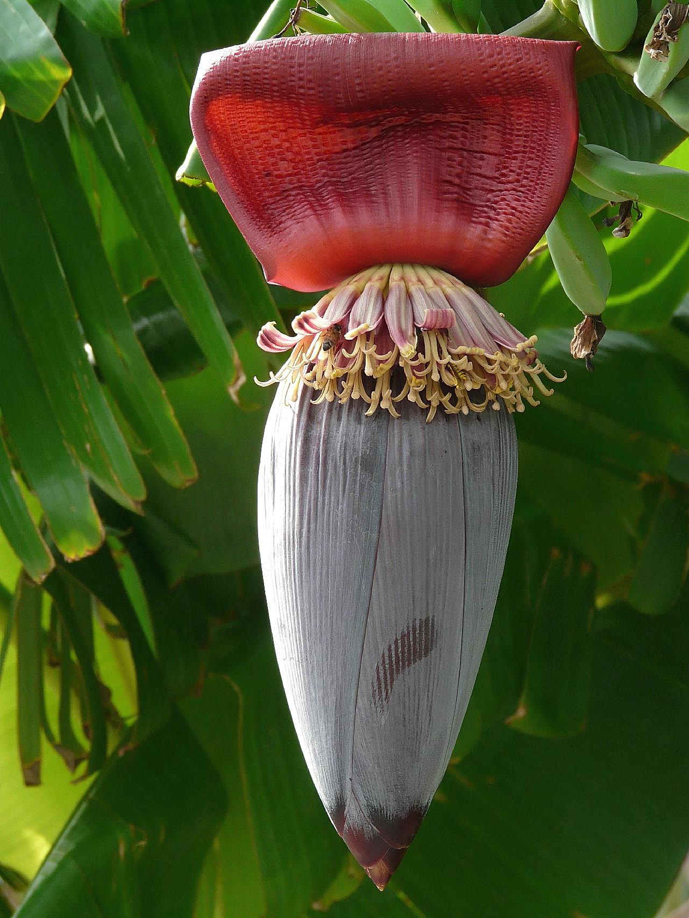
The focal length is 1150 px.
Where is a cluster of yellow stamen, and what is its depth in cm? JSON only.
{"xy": [419, 351], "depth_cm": 61.1}
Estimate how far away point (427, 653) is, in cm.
60.5
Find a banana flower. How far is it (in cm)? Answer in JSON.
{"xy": [390, 374], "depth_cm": 60.7}
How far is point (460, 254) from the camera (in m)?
0.624
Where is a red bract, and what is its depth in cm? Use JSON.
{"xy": [390, 149], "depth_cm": 59.9}
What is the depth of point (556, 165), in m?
0.591
